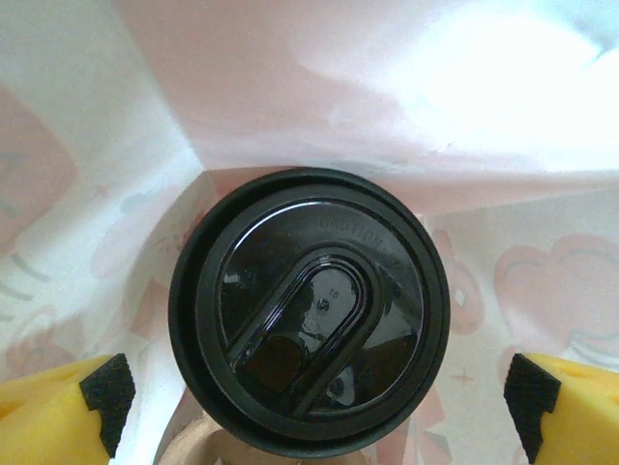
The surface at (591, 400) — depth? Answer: 6.7 cm
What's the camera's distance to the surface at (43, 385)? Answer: 7.5 cm
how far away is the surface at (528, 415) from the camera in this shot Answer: 8.4 cm
